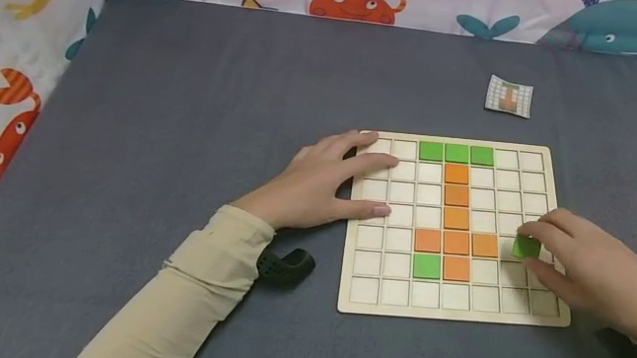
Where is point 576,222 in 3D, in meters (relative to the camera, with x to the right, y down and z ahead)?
(0.213, 0.041, 0.369)

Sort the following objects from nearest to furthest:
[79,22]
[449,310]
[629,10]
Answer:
[449,310], [629,10], [79,22]

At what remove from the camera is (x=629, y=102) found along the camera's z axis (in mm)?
546

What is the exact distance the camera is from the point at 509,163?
1.674 feet

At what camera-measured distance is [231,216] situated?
1.399ft

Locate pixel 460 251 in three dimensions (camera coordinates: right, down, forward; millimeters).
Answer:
(141, 81, 464)

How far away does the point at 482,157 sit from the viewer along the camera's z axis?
516mm

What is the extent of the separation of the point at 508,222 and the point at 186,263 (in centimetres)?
30.7

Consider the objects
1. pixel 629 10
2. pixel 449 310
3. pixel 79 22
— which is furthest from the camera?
pixel 79 22

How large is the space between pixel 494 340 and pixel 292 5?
510 mm

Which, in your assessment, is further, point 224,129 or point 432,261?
point 224,129

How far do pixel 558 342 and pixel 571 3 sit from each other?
0.438 meters

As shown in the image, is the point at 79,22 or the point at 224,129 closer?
the point at 224,129

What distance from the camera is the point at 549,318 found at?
1.384ft

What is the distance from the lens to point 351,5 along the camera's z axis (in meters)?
0.619

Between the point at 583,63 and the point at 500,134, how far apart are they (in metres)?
0.190

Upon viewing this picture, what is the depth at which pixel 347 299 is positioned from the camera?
452 mm

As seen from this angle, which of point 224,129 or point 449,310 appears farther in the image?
point 224,129

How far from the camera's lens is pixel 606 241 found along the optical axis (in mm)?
349

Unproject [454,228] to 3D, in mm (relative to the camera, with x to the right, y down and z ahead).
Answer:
(138, 57, 476)

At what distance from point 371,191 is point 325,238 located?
0.239 feet

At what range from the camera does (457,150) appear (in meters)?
0.521

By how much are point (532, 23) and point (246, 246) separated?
1.535 feet
